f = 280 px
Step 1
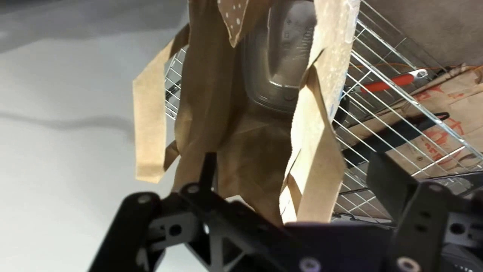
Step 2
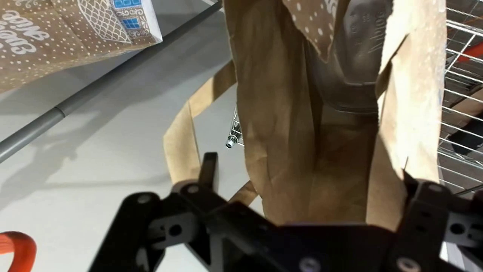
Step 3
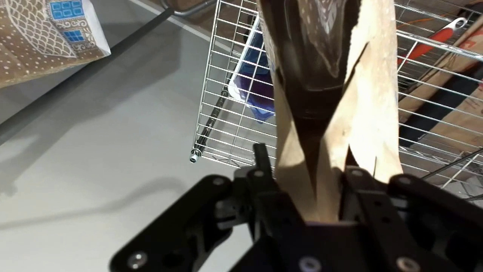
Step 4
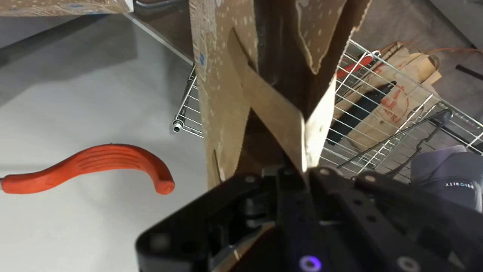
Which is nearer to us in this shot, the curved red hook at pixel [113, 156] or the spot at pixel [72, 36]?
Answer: The curved red hook at pixel [113, 156] sits closer.
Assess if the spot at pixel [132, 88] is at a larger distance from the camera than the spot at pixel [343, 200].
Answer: Yes
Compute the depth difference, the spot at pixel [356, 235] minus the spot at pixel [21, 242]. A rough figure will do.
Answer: Roughly -345 millimetres.
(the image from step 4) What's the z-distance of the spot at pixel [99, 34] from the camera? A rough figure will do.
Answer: Somewhere near 1089 millimetres.
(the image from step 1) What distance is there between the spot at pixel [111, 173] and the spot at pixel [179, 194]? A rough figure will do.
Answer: It's about 645 millimetres.
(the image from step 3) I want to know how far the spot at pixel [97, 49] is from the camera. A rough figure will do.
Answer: Somewhere near 487 millimetres.
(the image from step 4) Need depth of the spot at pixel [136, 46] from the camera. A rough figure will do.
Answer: Somewhere near 1234 millimetres.
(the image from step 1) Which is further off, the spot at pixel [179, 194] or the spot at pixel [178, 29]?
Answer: Looks like the spot at pixel [178, 29].
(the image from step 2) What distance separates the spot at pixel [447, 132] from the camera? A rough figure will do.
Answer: Around 790 millimetres.
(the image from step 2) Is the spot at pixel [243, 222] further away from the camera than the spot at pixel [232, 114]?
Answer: No
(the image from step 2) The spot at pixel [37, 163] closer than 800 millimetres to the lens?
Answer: Yes
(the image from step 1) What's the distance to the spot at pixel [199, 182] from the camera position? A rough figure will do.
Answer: About 121 millimetres from the camera.
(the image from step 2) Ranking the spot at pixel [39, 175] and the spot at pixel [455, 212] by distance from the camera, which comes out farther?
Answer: The spot at pixel [39, 175].
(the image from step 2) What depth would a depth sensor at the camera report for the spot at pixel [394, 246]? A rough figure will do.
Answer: The spot at pixel [394, 246] sits about 76 millimetres away.
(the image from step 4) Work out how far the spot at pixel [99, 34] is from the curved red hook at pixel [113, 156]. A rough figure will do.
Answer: About 1056 millimetres apart.
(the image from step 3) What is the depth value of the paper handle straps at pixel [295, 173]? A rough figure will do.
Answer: Roughly 139 millimetres.
